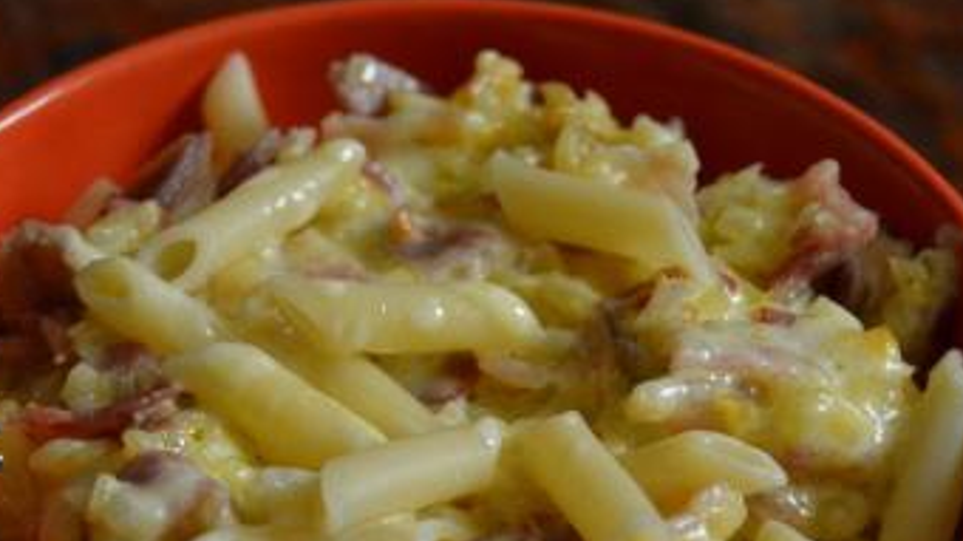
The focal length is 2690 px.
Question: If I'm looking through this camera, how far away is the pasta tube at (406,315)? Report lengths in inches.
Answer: Somewhere near 14.0 inches.

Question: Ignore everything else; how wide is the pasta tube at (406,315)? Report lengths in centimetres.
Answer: Somewhere near 0.9 centimetres.

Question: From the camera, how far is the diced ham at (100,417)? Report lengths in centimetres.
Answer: 34.9 centimetres.

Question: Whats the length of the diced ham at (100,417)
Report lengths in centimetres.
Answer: It's 2.0 centimetres long.

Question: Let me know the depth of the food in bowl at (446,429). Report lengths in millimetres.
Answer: Its depth is about 344 millimetres.

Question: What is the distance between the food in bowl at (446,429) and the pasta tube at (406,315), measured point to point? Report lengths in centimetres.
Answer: Approximately 2.0 centimetres.

